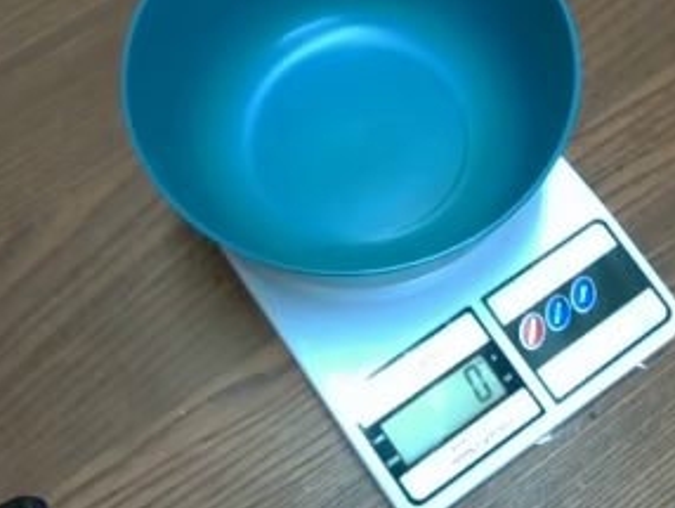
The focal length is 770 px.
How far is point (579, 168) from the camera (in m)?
0.381
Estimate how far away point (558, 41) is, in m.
0.292
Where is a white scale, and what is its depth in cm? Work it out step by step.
Pixel: (459, 355)
Opposite edges: (322, 395), (601, 201)
Size in the image = √((601 - 322)² + (395 - 201)²) = 340 px
Physical size ≈ 15.1 cm
Distance = focal length · physical size / size in the image = 770 · 15.1 / 340 = 34.2 cm
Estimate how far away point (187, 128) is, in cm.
31.1
